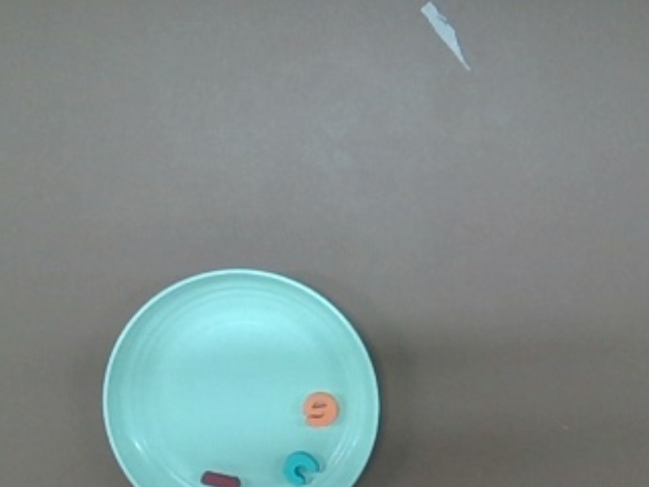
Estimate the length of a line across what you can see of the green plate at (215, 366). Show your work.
True span ~ 19.9 cm
Opposite edges: (104, 404), (379, 404)
Apparent span = 379 - 104 = 275 px
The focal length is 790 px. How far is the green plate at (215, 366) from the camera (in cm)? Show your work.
Depth = focal length * true span / apparent span = 790 * 19.9 / 275 = 57.2 cm
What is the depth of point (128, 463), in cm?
57.2
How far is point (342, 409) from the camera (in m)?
0.579
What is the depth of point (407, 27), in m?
0.546
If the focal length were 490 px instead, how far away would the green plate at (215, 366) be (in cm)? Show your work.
Depth = focal length * true span / apparent span = 490 * 19.9 / 275 = 35.5 cm
